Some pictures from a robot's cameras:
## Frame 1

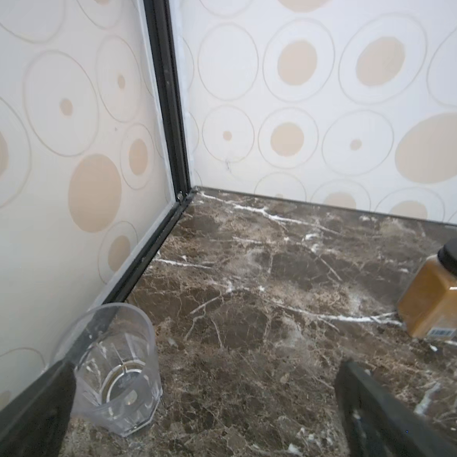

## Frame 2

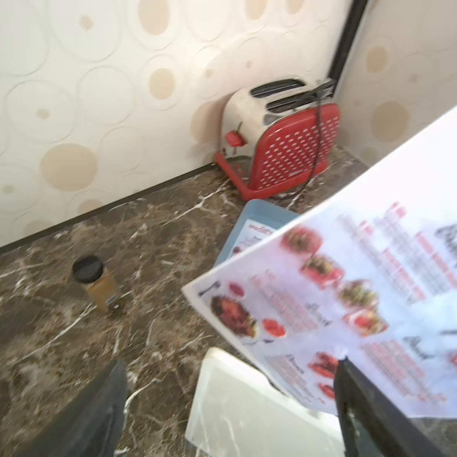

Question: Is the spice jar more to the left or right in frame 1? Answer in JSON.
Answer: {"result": "right"}

